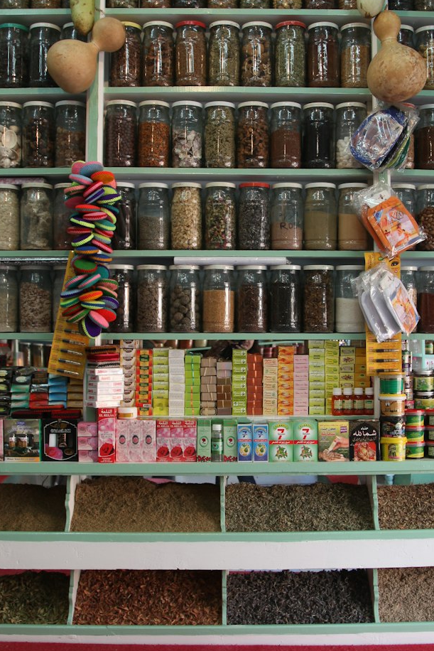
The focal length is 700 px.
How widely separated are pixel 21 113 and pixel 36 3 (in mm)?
395

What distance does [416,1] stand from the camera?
8.32 feet

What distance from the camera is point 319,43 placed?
98.3 inches

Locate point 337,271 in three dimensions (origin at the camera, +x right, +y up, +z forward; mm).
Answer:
(441, 199, 2534)

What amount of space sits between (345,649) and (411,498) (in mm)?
553

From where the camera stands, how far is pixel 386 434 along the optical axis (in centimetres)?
235

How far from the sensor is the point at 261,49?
251 centimetres

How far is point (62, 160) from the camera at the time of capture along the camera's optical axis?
2.52 metres

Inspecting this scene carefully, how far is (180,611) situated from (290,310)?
3.55 ft

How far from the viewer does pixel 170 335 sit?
2454 mm

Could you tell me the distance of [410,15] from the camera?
97.5 inches

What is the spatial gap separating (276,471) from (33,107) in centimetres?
155

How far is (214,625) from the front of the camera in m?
2.29

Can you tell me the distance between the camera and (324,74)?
249 cm

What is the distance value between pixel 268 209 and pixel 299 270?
9.7 inches

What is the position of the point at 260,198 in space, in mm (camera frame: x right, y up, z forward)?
(155, 451, 2484)

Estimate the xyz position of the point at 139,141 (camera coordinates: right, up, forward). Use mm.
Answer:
(-278, 663, 2540)

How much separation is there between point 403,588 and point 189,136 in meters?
1.75
